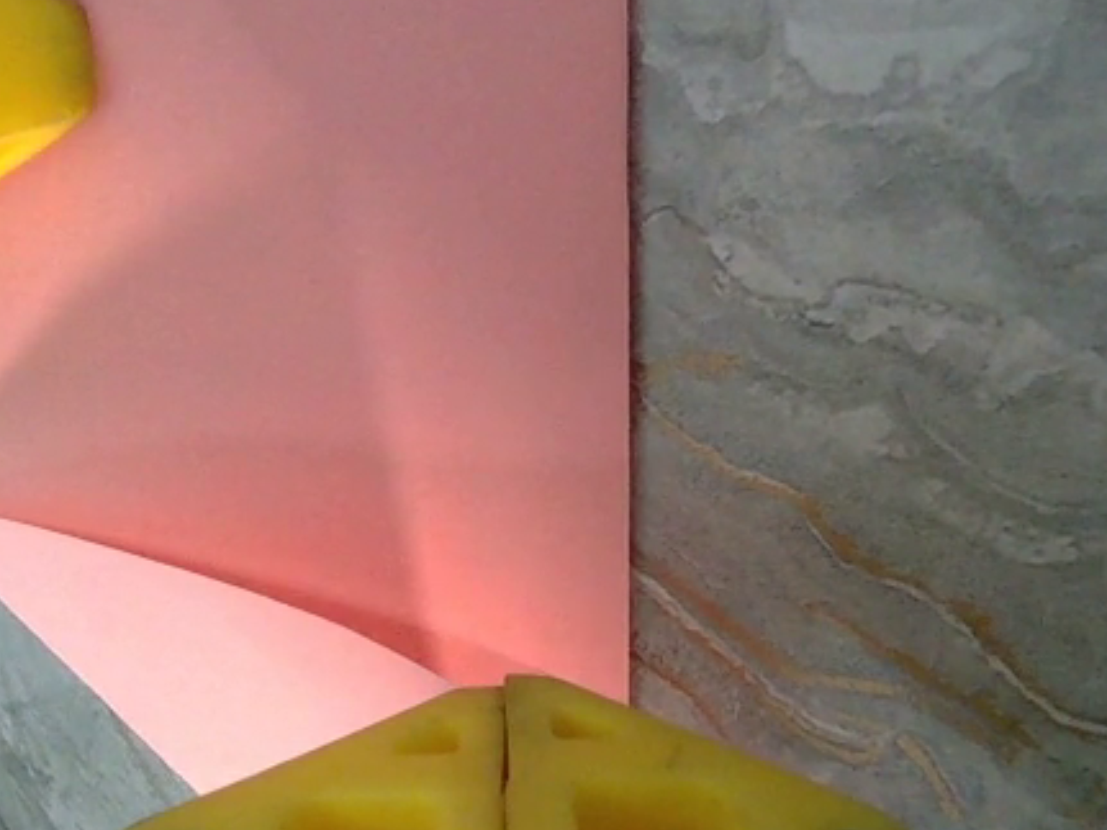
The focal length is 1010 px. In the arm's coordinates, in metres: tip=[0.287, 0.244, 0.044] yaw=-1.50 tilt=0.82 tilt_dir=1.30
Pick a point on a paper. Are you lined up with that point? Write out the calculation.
Paper: at (283, 335)
Going straight down, the gripper lands at: (688, 625)
Gap right in the image ≈ -0.045 m
Gap up in the image ≈ 0.031 m
Image right, in the arm's axes = (cos(yaw), sin(yaw)) = (cos(-1.50), sin(-1.50)) = (0.071, -0.997)
Image up, in the arm's axes = (-sin(yaw), cos(yaw)) = (0.997, 0.071)
Move = gap right × image right + gap up × image up = -0.045 × (0.071, -0.997) + 0.031 × (0.997, 0.071) = (0.028, 0.047) m
New position = tip + move = (0.287, 0.244) + (0.028, 0.047) = (0.315, 0.291) m
Distance to move = √(0.028² + 0.047²) = 0.055 m
Lined up (within 0.02 m)? 0.055 ≥ 0.02, so no
